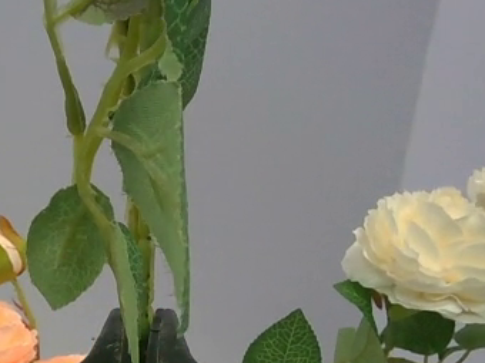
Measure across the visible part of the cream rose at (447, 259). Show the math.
True size ≈ 4.6 cm
Edge pixels: (421, 309), (476, 207)
Size in the image = √((476 - 421)² + (309 - 207)²) = 116 px
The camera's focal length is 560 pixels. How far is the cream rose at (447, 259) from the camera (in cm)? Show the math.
Distance from the camera = focal length · true size / size in the image = 560 · 4.6 / 116 = 22.2 cm
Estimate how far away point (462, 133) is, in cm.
51.4
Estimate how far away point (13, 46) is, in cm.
48.4
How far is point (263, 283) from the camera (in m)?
0.646
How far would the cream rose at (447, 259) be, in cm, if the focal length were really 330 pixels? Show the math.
Distance from the camera = focal length · true size / size in the image = 330 · 4.6 / 116 = 13.1 cm
